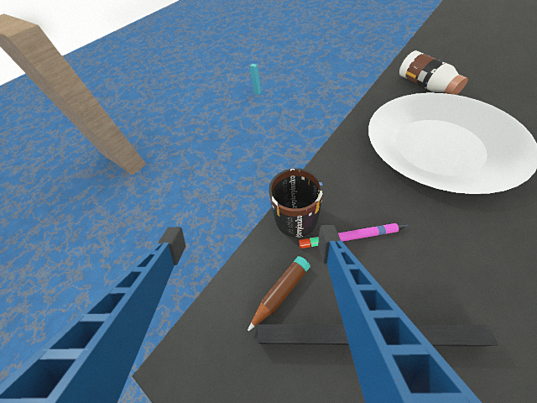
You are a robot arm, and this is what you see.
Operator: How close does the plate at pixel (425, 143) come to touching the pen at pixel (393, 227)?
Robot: approximately 5.6 cm
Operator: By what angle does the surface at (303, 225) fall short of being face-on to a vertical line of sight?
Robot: approximately 88°
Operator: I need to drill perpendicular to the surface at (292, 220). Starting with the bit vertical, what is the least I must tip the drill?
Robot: approximately 89°
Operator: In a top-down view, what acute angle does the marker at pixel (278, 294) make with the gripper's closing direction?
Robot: approximately 48°
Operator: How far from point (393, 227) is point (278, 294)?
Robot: approximately 15.5 cm
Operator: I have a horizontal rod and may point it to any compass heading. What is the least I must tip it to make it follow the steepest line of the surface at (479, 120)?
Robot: approximately 27°
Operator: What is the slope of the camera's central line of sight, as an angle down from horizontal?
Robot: approximately 55°
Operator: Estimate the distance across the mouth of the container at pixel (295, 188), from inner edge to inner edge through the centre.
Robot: approximately 5.3 cm
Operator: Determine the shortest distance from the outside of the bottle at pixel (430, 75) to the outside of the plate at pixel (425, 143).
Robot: approximately 1.4 cm
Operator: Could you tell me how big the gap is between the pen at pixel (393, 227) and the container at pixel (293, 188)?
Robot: approximately 0.6 cm
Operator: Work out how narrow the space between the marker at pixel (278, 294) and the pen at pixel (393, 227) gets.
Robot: approximately 1.3 cm
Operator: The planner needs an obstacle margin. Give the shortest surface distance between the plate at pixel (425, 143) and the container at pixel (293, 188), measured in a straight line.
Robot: approximately 11.2 cm
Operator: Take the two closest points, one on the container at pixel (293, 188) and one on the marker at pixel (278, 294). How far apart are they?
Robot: approximately 2.8 cm
